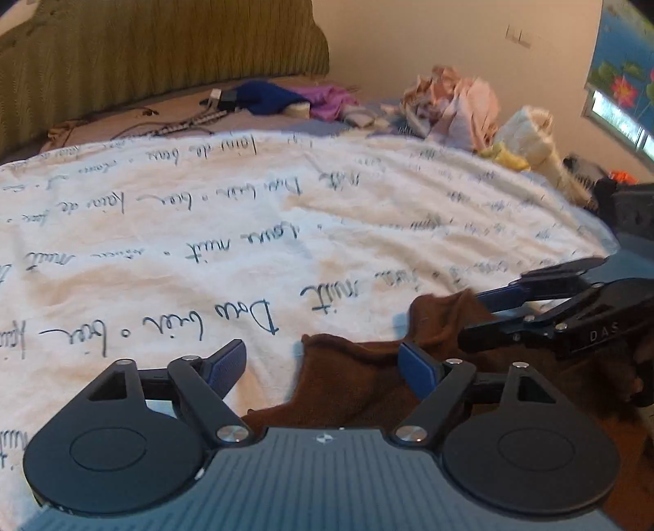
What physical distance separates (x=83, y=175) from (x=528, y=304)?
0.400m

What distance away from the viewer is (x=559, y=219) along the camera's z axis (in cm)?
36.0

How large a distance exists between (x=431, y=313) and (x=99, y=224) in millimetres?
230

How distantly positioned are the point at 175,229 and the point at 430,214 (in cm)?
20.7

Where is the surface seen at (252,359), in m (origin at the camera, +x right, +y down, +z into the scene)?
(-0.035, 0.039, 0.136)

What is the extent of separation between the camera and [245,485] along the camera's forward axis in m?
0.044

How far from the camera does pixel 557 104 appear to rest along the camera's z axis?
1.130 m

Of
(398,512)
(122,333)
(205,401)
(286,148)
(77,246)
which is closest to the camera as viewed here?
(398,512)

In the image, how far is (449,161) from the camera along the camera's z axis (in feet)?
1.257

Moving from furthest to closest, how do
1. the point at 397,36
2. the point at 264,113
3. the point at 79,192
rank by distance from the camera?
the point at 397,36
the point at 264,113
the point at 79,192

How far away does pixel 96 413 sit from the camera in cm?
5.4

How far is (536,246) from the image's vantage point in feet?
0.912

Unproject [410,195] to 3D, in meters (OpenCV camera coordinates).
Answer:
(0.079, -0.076, 0.272)

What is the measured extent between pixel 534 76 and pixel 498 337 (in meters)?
1.844

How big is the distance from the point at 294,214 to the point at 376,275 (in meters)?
0.071

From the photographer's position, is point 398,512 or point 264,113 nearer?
point 398,512

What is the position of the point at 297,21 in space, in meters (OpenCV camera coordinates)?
(-0.133, -1.151, 1.011)

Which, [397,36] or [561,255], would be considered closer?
[561,255]

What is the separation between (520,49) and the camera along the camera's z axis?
1081 mm

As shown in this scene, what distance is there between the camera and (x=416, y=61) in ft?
4.415

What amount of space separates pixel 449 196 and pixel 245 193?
213mm

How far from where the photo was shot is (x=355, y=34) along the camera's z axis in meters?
1.359
